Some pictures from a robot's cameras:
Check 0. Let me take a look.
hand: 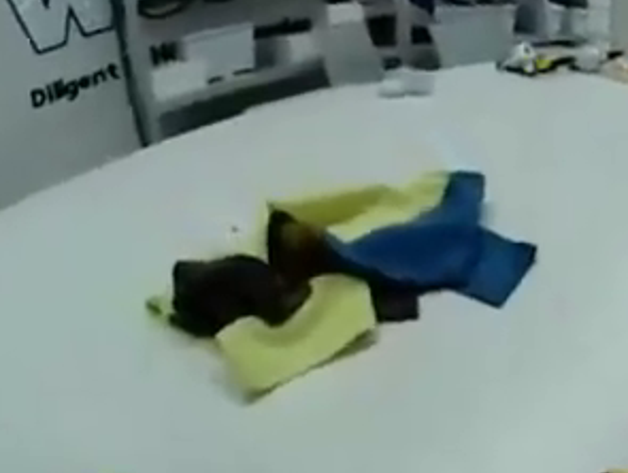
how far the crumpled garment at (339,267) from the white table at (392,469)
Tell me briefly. Close to 16.2 cm.
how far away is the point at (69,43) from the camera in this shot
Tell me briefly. Close to 209.9 cm.
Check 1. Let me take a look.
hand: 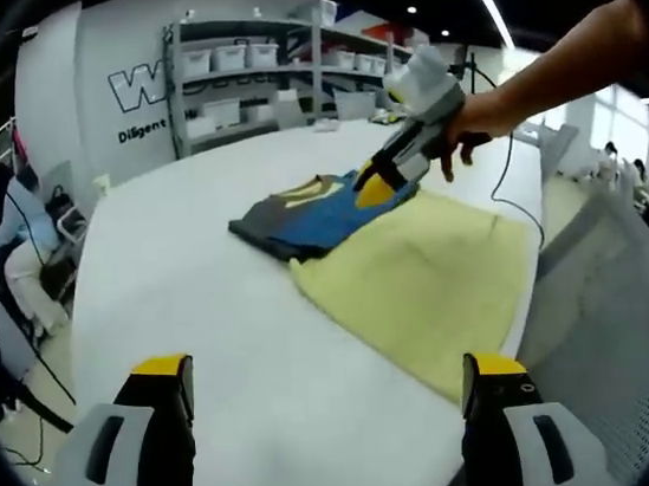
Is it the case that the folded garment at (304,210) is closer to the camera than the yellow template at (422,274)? No
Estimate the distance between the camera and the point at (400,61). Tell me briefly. 366.6 cm, roughly.
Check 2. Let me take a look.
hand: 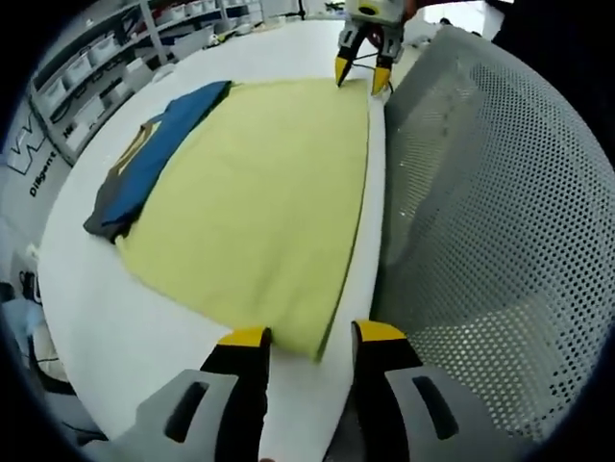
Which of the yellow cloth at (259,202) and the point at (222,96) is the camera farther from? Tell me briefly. The point at (222,96) is the farther one.
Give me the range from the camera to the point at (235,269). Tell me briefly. Roughly 14.3 cm from the viewpoint.
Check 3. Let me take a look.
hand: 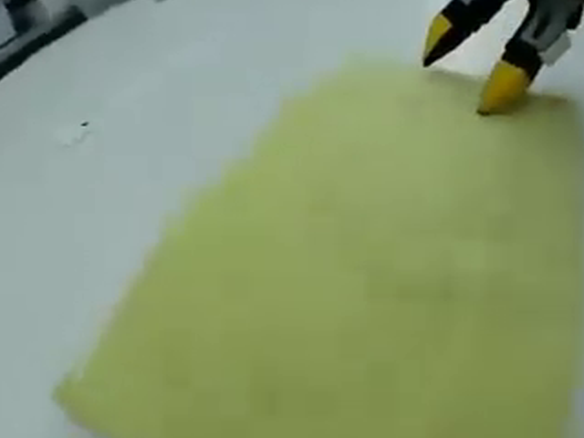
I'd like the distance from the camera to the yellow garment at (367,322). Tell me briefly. 16.2 cm from the camera.
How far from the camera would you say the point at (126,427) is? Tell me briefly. About 13.7 cm.
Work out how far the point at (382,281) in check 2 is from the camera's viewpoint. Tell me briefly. Estimated at 14.8 cm.
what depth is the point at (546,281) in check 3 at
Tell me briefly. Around 17.0 cm.
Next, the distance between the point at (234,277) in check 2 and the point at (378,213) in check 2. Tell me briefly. About 12.3 cm.
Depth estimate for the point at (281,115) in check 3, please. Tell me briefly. Depth: 29.0 cm.
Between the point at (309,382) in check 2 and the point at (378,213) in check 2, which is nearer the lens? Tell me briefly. The point at (309,382) in check 2 is nearer the lens.
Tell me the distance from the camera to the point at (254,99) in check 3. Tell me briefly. Roughly 32.4 cm.
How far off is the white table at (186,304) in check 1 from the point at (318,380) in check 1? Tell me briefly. Close to 17.5 cm.
